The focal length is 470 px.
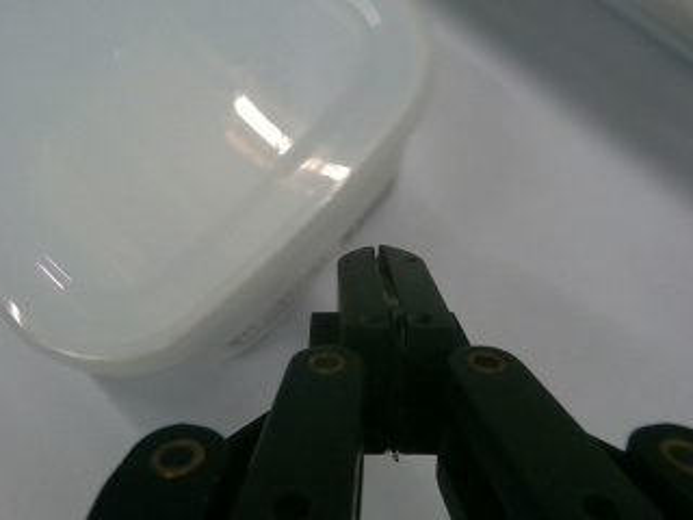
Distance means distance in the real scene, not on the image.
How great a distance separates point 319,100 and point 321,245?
0.053m

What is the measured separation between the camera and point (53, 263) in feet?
0.512

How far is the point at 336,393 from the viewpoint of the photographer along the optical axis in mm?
66

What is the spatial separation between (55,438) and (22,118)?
0.380ft

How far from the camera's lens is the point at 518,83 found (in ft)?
0.557

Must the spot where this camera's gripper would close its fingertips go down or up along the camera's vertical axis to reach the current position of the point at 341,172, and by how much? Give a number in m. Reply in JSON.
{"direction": "up", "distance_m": 0.036}

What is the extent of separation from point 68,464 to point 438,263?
0.134m

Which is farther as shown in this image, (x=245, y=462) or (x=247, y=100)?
(x=247, y=100)

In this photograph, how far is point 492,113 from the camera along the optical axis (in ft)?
0.549

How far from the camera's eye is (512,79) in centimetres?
17.0

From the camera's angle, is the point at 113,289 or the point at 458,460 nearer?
the point at 458,460

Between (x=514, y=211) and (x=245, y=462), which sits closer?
(x=245, y=462)

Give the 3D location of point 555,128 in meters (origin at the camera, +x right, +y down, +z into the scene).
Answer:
(0.073, -0.046, 0.165)

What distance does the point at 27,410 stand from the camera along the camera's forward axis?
149 mm

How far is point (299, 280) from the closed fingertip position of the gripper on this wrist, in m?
0.047

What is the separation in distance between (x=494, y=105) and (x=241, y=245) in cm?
10.2

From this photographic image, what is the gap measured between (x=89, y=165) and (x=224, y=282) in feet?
0.233

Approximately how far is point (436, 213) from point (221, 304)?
76 millimetres

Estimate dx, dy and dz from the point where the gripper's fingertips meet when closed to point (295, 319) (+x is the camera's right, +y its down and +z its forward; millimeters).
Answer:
(-23, 13, 38)

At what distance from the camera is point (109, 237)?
0.521 ft

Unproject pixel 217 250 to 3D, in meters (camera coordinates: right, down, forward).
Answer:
(-0.042, -0.003, 0.151)

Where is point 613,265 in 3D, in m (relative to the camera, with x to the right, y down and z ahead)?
(0.086, 0.002, 0.153)

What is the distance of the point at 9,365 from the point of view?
153mm

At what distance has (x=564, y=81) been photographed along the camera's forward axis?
0.169 m

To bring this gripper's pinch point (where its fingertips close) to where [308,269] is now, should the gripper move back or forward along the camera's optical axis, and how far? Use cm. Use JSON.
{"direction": "forward", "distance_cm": 4.4}
